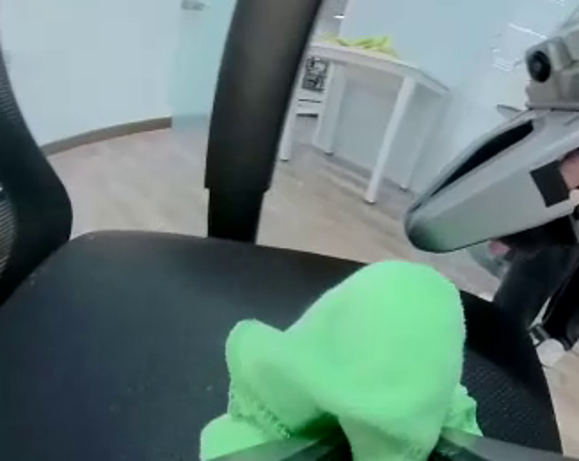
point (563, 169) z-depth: 0.080 meters
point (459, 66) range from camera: 1.387 meters
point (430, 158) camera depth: 1.676 meters
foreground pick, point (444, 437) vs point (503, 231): point (444, 437)
